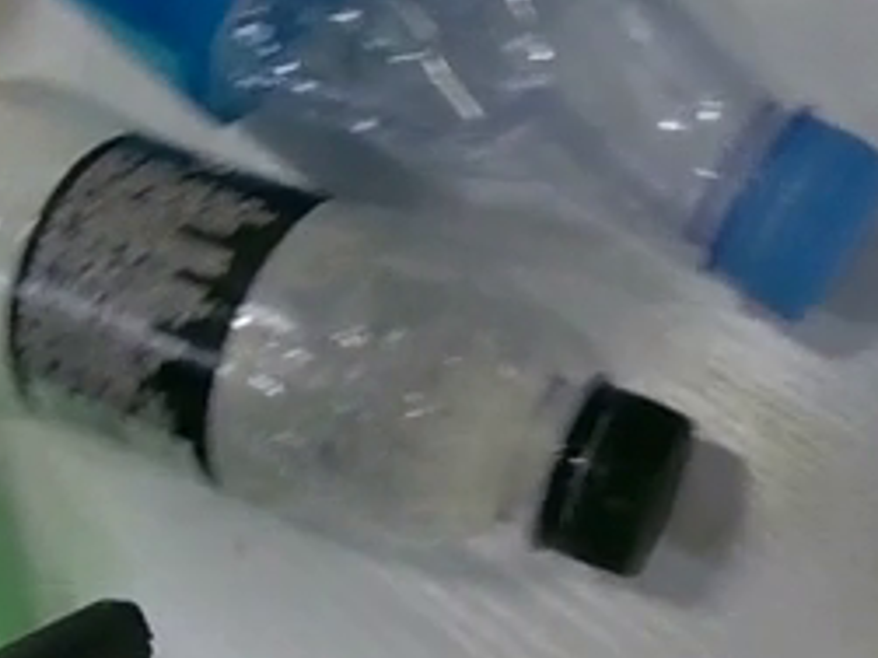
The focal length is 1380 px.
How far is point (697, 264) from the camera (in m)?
0.252
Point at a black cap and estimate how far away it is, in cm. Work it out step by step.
Location: (617, 477)
Edges: (586, 561), (647, 400)
Apparent size = sqrt((647 - 586)^2 + (561 - 400)^2) = 172 px
True size ≈ 2.8 cm
Depth = focal length * true size / apparent size = 1380 * 2.8 / 172 = 22.5 cm
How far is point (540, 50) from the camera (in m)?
0.233
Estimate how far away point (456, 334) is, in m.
0.224
